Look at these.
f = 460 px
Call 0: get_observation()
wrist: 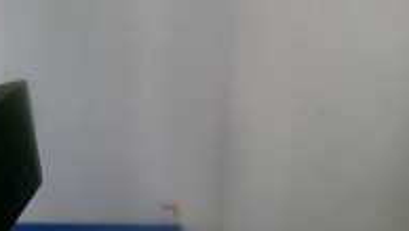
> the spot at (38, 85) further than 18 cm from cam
yes
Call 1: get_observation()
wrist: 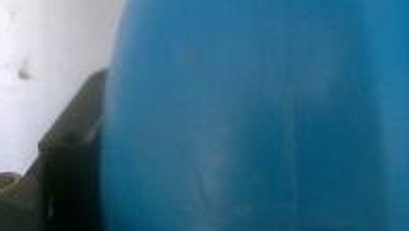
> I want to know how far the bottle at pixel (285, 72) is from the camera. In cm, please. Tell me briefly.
Roughly 6.8 cm.
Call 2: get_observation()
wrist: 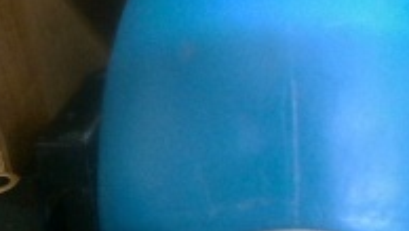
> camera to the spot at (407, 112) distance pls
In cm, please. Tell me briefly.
Depth: 6.9 cm.
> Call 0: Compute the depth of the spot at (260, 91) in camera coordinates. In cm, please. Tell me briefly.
Close to 25.4 cm.
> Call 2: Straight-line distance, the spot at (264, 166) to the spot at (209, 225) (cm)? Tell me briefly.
Looks like 1.1 cm.
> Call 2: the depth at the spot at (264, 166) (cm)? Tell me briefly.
Looks like 6.5 cm.
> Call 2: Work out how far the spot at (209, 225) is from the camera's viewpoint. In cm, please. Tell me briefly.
I'd say 6.6 cm.
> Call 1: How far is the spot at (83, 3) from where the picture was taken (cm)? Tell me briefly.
That's 27.1 cm.
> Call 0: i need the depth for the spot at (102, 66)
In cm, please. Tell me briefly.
Estimated at 25.1 cm.
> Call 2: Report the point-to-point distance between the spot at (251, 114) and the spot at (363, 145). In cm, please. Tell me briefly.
It comes to 1.7 cm.
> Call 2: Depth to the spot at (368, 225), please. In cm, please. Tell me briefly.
About 6.4 cm from the camera.
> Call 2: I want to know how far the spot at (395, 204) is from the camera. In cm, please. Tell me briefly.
6.6 cm, roughly.
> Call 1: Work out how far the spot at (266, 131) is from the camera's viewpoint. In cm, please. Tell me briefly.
6.7 cm.
